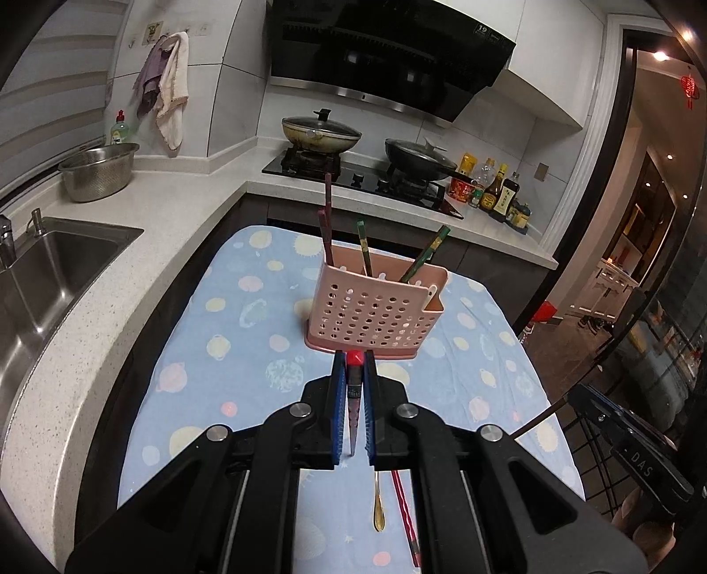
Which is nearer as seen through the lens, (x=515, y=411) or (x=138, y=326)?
(x=138, y=326)

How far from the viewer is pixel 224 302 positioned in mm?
404

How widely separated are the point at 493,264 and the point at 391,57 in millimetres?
956

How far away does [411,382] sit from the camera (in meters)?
0.389

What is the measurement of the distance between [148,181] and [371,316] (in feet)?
2.470

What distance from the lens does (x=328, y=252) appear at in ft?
0.993

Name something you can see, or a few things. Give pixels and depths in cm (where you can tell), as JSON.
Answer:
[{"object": "gold spoon", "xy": [379, 504], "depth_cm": 23.2}, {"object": "red-tipped chopstick", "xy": [355, 398]}, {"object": "blue planet-print cloth", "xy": [221, 353], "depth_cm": 32.9}, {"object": "red chopstick", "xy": [404, 512], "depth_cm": 22.6}, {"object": "pale spoon handle", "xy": [431, 295]}, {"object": "steel sink", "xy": [53, 283]}]

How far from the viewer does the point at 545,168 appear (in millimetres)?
1075

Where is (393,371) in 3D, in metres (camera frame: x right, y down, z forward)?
(0.060, 0.130, 0.398)

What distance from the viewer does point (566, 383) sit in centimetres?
158.2

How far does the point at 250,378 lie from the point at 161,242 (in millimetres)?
296

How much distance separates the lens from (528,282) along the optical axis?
3.504ft

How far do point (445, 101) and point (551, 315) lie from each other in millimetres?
1374

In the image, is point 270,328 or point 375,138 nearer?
point 270,328

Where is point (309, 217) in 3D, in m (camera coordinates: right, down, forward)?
(-0.141, -0.218, 0.834)

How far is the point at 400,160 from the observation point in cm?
98.7

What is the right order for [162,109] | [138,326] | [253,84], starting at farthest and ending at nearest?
[253,84] → [162,109] → [138,326]

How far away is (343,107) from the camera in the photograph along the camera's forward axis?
3.609ft
